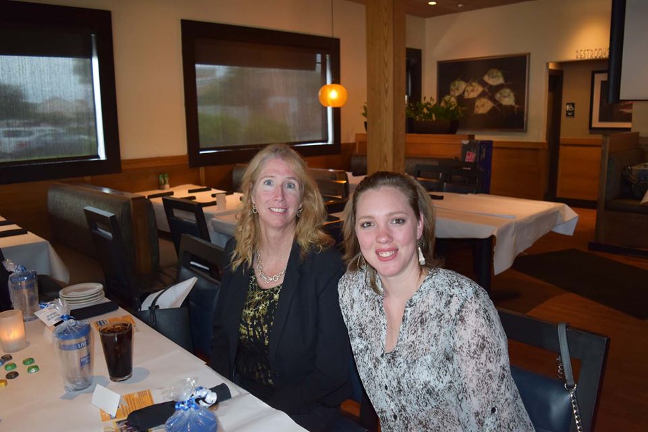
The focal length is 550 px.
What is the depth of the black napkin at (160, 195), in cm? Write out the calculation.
Opposite edges: (146, 197), (173, 192)
Actual size ~ 26.8 cm
Size in pixels = sqrt((173 - 146)**2 + (197 - 192)**2) = 27 px
Depth = focal length * actual size / size in pixels = 550 * 26.8 / 27 = 545.9 cm
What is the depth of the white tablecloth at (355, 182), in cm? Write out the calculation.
Opposite edges: (350, 172), (350, 193)
Actual size ~ 25.1 cm
Size in pixels = 193 - 172 = 21 px
Depth = focal length * actual size / size in pixels = 550 * 25.1 / 21 = 657.4 cm
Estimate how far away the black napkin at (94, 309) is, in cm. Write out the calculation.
Opposite edges: (71, 315), (117, 304)
Actual size ~ 18.1 cm
Size in pixels = sqrt((117 - 71)**2 + (315 - 304)**2) = 47 px
Depth = focal length * actual size / size in pixels = 550 * 18.1 / 47 = 211.8 cm
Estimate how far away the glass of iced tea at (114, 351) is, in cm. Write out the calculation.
Opposite edges: (115, 321), (123, 381)
Actual size ~ 16.8 cm
Size in pixels = sqrt((123 - 115)**2 + (381 - 321)**2) = 61 px
Depth = focal length * actual size / size in pixels = 550 * 16.8 / 61 = 151.5 cm
